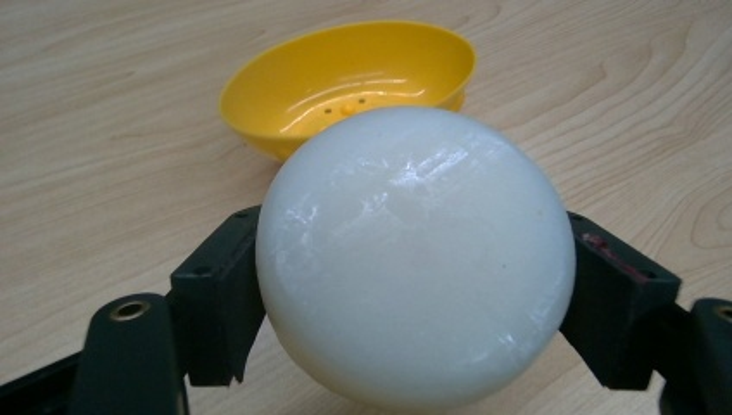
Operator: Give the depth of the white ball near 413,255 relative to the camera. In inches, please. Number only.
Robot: 2.7
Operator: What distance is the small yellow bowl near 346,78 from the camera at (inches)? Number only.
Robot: 8.2
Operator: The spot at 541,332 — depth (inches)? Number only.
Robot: 2.6
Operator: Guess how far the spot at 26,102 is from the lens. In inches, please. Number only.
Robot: 9.5
